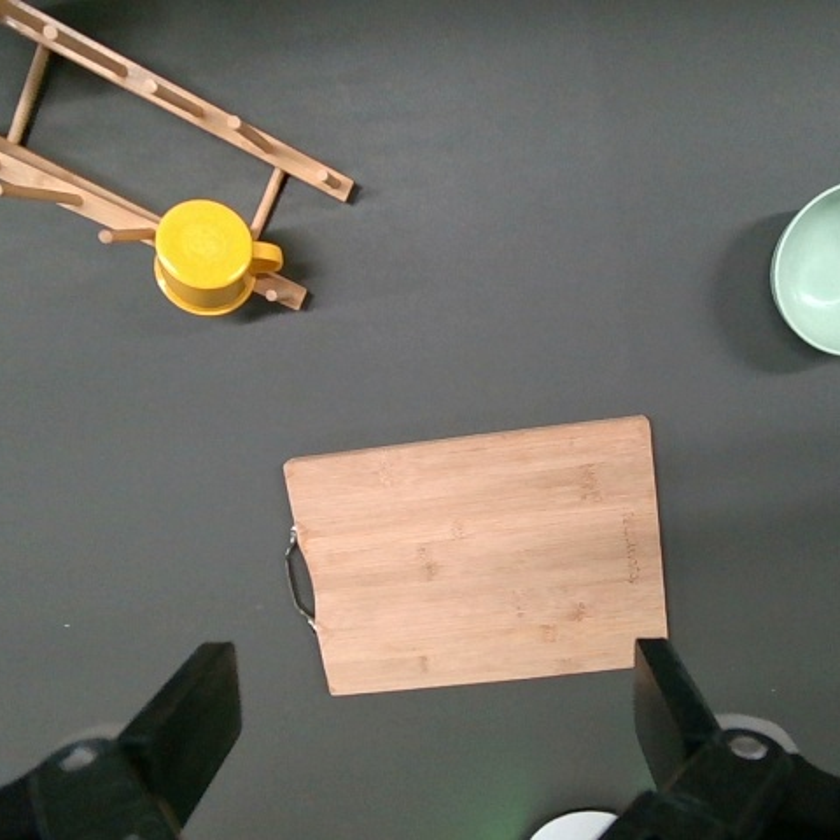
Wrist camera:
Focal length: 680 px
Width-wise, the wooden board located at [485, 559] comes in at 32.8 centimetres.
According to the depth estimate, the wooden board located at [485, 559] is 62.8 centimetres from the camera.
